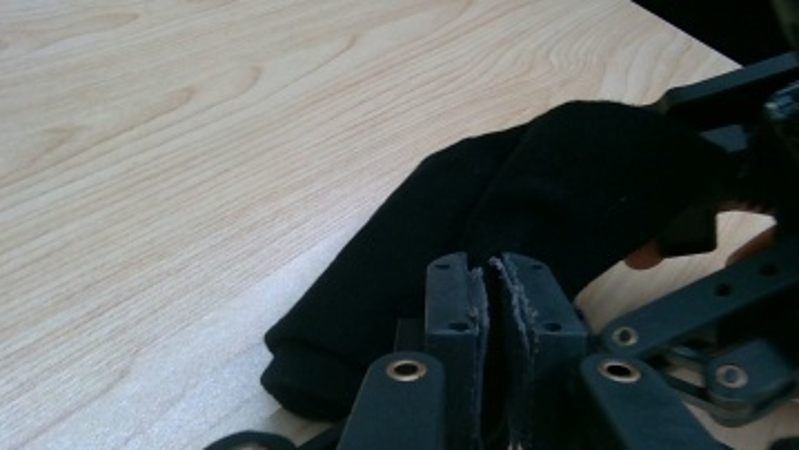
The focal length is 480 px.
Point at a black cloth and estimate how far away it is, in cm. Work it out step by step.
Position in the image: (559, 190)
Endpoints: (269, 347), (686, 127)
Size in the image = √((686 - 269)² + (347 - 127)²) = 471 px
Actual size ≈ 10.8 cm
Depth = focal length × actual size / size in the image = 480 × 10.8 / 471 = 11.0 cm
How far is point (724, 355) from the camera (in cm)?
10.3
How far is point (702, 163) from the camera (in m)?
0.103
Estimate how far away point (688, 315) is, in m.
0.097
